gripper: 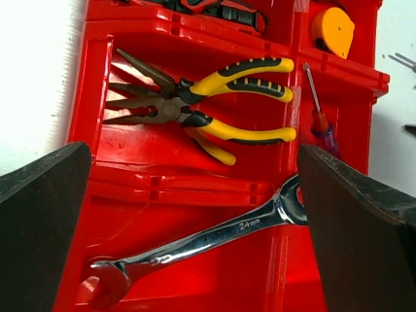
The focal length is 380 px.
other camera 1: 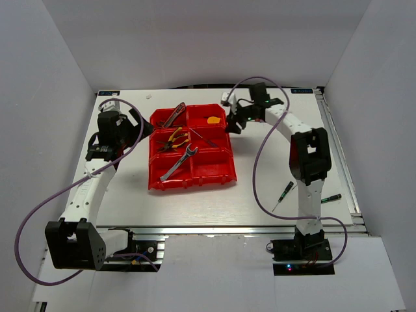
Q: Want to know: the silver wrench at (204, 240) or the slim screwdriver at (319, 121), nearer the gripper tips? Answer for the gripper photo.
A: Go with the silver wrench.
